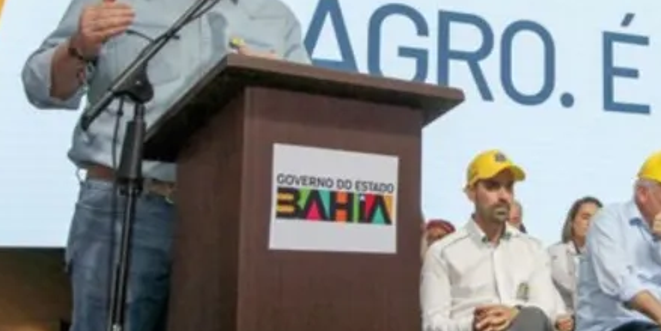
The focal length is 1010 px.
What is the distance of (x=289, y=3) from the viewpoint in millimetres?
3940

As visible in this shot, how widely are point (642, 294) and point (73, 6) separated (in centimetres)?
186

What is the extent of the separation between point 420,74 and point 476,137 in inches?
13.7

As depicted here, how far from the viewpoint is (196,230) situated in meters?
1.71

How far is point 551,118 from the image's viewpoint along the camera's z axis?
4220 millimetres

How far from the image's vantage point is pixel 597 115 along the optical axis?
427 cm

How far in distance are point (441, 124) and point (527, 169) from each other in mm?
435

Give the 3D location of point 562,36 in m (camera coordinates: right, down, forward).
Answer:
(1.00, -0.56, 4.26)

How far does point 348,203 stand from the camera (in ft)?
5.01

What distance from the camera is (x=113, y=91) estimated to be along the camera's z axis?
1810 millimetres

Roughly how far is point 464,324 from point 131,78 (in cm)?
156

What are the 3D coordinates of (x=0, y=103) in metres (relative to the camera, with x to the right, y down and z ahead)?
(-1.12, -0.22, 3.69)

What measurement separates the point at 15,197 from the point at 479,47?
185 centimetres

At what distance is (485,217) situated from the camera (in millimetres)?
3329

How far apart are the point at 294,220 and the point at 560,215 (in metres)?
2.92

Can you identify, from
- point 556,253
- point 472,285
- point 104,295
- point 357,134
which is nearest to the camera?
point 357,134

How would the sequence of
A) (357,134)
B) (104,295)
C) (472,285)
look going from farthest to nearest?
(472,285) → (104,295) → (357,134)

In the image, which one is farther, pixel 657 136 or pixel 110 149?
pixel 657 136

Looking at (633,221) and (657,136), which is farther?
(657,136)

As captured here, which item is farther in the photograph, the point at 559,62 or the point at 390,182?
the point at 559,62

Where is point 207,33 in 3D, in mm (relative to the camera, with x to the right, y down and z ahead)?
(-286, -312, 2447)

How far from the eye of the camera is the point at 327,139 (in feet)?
5.01

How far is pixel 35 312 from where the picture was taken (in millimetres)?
4251
